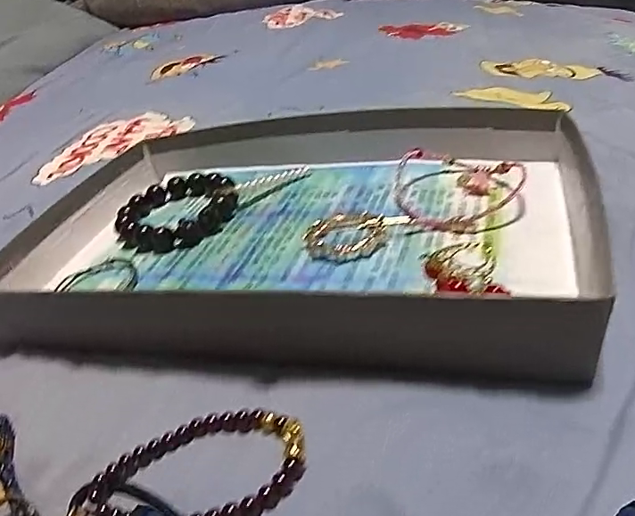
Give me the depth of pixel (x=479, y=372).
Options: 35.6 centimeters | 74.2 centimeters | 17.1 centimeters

17.1 centimeters

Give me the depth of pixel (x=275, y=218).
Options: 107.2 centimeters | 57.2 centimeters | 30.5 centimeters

30.5 centimeters

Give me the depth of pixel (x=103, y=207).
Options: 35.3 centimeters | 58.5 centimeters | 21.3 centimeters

35.3 centimeters

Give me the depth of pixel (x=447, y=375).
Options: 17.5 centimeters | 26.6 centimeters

17.5 centimeters

